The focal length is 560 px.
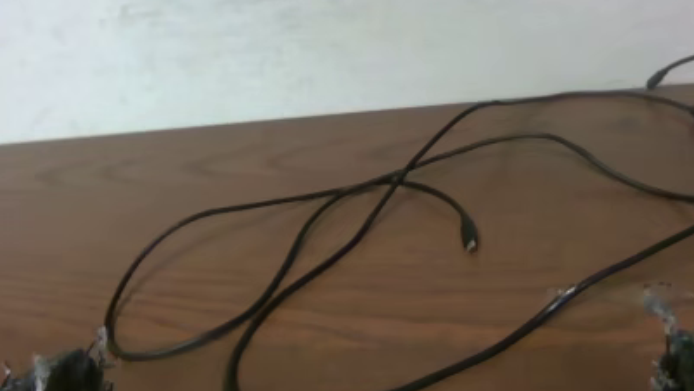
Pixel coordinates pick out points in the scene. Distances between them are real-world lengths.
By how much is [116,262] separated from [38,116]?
37.6cm

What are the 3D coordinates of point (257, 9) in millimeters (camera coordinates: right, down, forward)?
(-96, -199, 599)

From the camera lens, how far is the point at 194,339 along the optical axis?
36.6 cm

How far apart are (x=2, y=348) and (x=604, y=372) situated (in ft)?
1.289

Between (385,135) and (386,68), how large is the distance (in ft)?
0.268

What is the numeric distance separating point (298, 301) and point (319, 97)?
314 mm

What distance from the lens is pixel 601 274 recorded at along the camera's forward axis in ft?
1.133

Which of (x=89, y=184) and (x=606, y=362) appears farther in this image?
(x=89, y=184)

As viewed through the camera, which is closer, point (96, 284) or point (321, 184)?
point (96, 284)

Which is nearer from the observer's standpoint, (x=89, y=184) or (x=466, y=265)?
(x=466, y=265)

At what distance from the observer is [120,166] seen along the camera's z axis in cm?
63.4

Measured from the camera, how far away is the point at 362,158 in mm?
541

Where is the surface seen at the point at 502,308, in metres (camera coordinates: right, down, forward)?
(0.095, 0.069, 0.340)

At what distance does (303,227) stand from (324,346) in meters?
0.133

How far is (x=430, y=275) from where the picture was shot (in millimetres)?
379

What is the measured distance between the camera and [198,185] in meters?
0.557

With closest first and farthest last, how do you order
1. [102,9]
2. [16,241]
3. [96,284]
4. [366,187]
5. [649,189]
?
[649,189]
[96,284]
[366,187]
[16,241]
[102,9]

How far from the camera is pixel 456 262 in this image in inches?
15.24

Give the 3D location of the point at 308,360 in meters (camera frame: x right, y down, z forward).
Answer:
(-0.022, 0.098, 0.334)

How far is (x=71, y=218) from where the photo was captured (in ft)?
1.801

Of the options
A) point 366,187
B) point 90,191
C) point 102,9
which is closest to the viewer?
point 366,187

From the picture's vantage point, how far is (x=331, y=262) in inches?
16.17

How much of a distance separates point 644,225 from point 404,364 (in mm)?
197
